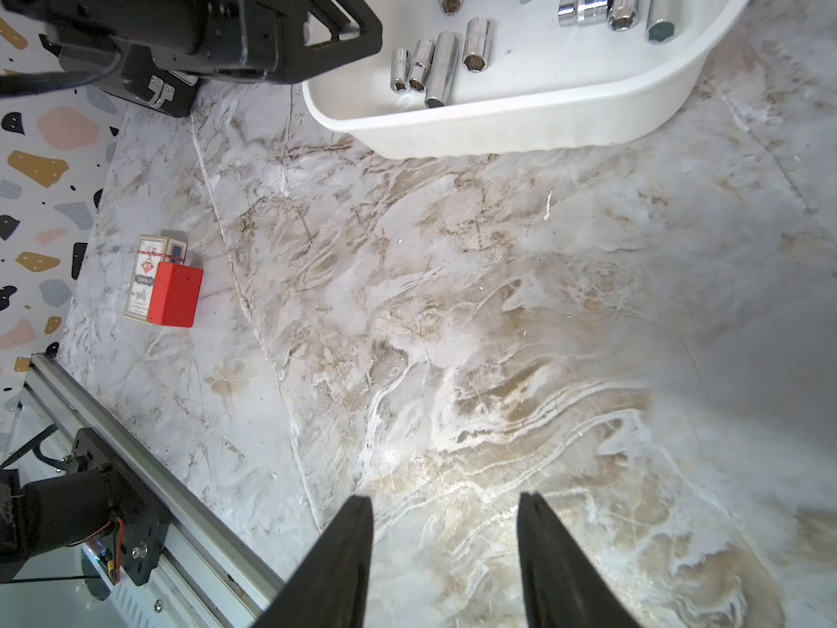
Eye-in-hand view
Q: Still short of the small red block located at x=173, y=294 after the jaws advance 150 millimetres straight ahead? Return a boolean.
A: true
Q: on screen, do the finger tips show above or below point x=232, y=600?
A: above
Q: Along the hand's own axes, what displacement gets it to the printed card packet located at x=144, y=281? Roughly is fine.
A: 334 millimetres to the left; 57 millimetres down; 294 millimetres forward
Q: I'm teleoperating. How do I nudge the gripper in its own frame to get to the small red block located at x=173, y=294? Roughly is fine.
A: 277 millimetres to the left; 56 millimetres down; 260 millimetres forward
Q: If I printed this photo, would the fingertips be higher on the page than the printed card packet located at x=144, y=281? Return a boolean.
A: false
